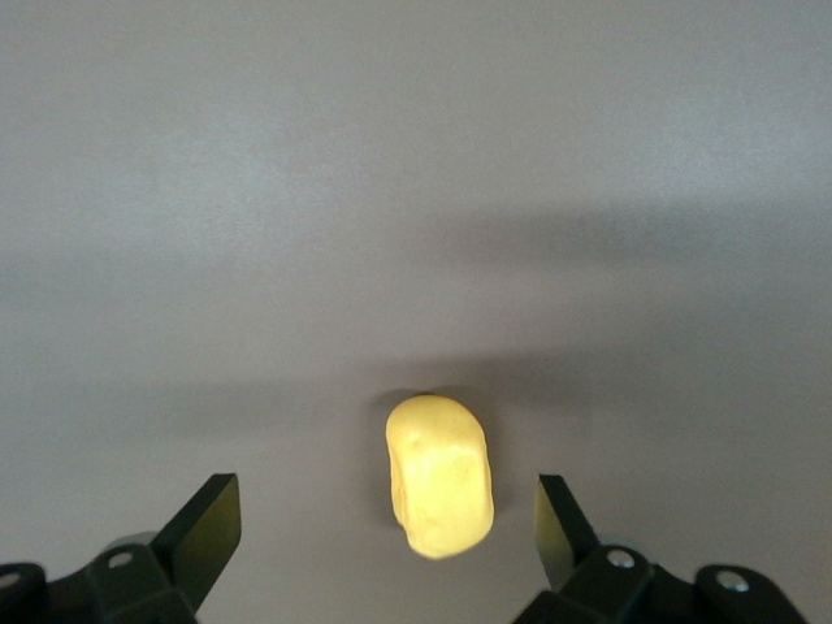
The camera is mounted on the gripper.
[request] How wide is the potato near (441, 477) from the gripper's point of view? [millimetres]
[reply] 48 millimetres
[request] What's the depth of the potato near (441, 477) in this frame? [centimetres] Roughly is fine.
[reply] 23 centimetres
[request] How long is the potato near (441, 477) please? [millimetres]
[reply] 76 millimetres
